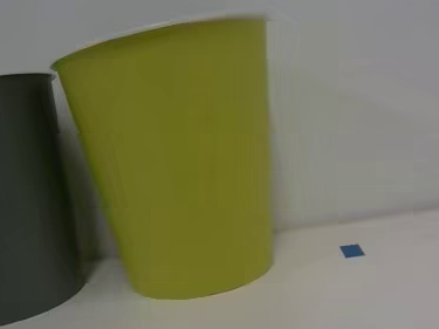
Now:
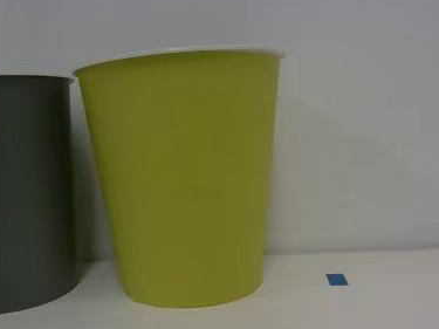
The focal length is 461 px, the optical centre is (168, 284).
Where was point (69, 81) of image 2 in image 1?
[51, 77]
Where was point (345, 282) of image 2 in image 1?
[361, 253]
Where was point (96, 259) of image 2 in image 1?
[103, 256]
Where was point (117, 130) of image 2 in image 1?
[102, 120]
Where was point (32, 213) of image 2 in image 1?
[26, 217]
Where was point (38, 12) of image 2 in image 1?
[11, 9]
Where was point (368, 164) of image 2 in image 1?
[373, 126]
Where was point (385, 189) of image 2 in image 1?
[395, 150]
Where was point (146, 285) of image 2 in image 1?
[152, 278]
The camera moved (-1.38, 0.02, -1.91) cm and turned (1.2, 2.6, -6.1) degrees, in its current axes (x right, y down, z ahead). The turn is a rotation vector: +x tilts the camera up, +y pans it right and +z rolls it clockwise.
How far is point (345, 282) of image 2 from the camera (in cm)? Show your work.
Match in image 1: (361, 253)
Lens distortion: small
Corrected for the turn = (361, 253) rotated by (-1.2, -2.6, 6.1) degrees = (338, 282)
Parallax in x = 338 − 345 = -7 px, too small to triangulate
Depth ≈ 49.3 cm
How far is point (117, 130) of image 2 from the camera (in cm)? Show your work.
Match in image 1: (102, 120)
Lens distortion: small
Corrected for the turn = (102, 120) rotated by (-1.2, -2.6, 6.1) degrees = (98, 123)
Parallax in x = 98 − 117 = -19 px
Pixels from centre = 98 − 168 = -70 px
Depth = (focal length × move right − pixels from centre × move ahead) ÷ parallax = (461 × (-1.38) − (-70) × (-1.91)) ÷ (-19) = (-636.18 − 133.7) ÷ (-19) = -769.88 ÷ (-19) = 40.5 cm
